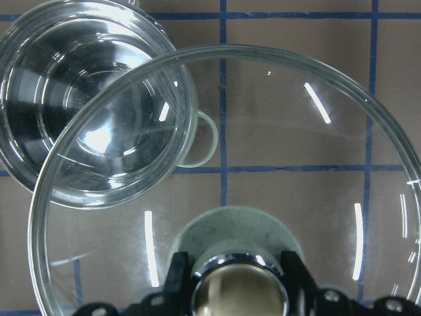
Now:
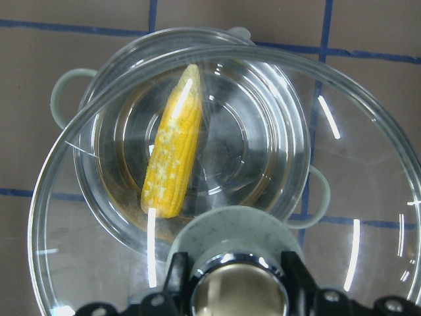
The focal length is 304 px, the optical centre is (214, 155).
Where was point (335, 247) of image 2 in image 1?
[256, 193]
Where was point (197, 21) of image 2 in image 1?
out of view
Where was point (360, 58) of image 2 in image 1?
[257, 18]
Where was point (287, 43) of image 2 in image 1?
[190, 11]
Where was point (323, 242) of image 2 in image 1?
[244, 190]
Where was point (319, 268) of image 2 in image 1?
hidden
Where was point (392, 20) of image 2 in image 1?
out of view
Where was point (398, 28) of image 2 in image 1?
out of view
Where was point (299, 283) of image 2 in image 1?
on the gripper
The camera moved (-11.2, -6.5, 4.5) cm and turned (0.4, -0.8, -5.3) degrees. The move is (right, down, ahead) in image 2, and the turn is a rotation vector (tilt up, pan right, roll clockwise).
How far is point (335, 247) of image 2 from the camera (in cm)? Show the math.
Same point in image 1: (256, 193)
Lens distortion: small
With the camera's turn undone = (256, 193) rotated by (-0.4, 0.8, 5.3) degrees = (257, 199)
Parallax in x = 257 - 335 = -78 px
Pixels from centre = 257 - 214 = 43 px
Depth = (focal length * move right - pixels from centre * move ahead) / parallax = (304 * (-11.2) - 43 * 4.5) / (-78) = (-3404.8 - 193.5) / (-78) = -3598.3 / (-78) = 46.1 cm
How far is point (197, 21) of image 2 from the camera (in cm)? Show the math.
Same point in image 1: out of view, so can't triangulate
Estimated depth: about 41.9 cm
